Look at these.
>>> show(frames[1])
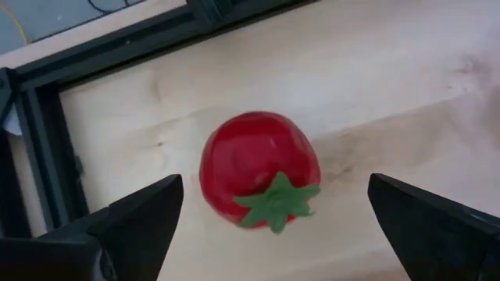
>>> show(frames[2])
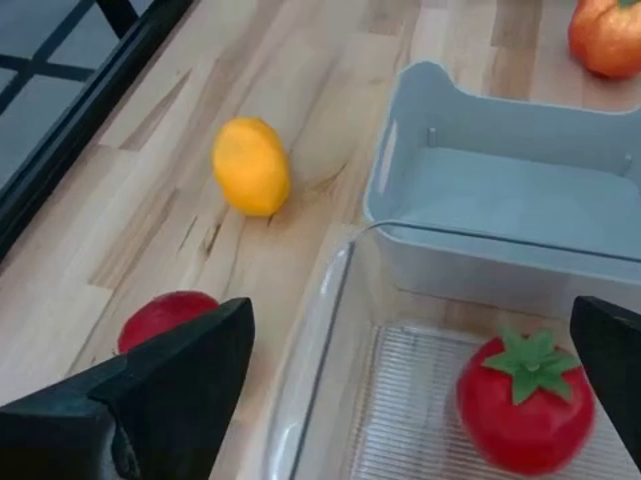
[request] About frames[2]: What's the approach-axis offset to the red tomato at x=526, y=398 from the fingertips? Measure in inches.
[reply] 2.6 inches
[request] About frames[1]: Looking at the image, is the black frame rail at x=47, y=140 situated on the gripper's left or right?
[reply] left
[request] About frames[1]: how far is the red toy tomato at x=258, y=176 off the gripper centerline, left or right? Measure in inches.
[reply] 0.3 inches to the left
